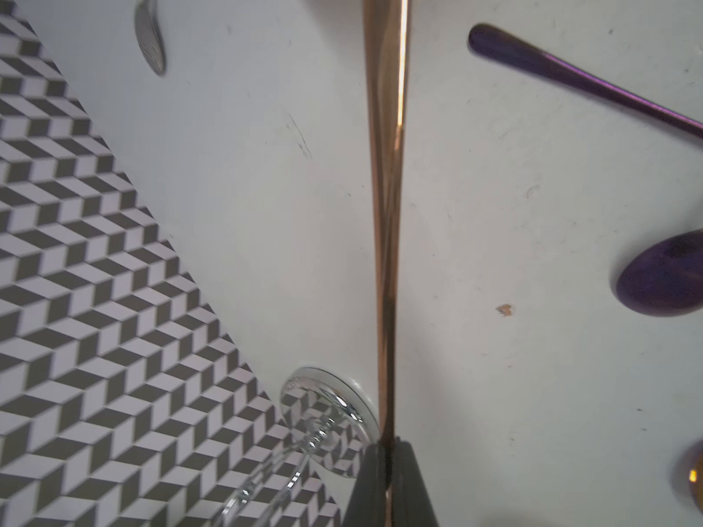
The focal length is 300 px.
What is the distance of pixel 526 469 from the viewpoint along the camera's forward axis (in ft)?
0.795

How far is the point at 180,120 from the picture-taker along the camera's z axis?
339 millimetres

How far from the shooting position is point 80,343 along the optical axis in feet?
1.144

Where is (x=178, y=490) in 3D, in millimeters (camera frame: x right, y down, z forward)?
(-204, 254, 354)

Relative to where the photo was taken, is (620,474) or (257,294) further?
(257,294)

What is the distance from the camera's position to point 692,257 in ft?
0.443

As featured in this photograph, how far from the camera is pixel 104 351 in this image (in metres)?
0.358

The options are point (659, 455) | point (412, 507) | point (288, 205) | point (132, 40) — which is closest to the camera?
point (412, 507)

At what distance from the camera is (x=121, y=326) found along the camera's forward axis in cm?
37.6

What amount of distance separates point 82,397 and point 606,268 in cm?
48.6

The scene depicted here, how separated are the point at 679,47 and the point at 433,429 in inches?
12.03

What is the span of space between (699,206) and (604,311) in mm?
67

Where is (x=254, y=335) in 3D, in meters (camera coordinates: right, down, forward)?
(-0.131, 0.097, 0.416)

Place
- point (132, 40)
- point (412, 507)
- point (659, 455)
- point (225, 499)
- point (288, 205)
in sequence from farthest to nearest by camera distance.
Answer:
point (225, 499)
point (132, 40)
point (288, 205)
point (659, 455)
point (412, 507)

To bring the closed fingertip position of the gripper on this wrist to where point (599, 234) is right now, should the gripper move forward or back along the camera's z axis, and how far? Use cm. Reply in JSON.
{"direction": "forward", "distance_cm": 6.8}

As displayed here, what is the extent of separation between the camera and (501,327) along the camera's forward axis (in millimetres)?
212

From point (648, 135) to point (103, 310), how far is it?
0.507 meters

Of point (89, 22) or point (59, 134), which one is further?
point (59, 134)

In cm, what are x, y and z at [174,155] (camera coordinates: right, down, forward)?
(-20.1, -11.5, 36.8)

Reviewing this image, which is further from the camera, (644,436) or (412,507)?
(644,436)

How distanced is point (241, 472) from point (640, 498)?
1.414 feet

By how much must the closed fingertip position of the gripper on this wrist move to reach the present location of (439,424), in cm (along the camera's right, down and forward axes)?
(8.2, 9.6, 19.2)

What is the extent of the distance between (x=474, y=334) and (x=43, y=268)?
1.490 ft

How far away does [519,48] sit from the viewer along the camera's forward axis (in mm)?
153

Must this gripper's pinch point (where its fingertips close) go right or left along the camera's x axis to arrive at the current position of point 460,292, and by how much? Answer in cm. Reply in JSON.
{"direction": "right", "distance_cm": 7.7}

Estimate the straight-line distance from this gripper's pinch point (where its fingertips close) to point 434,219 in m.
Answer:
0.158

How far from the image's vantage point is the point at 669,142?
0.433 feet
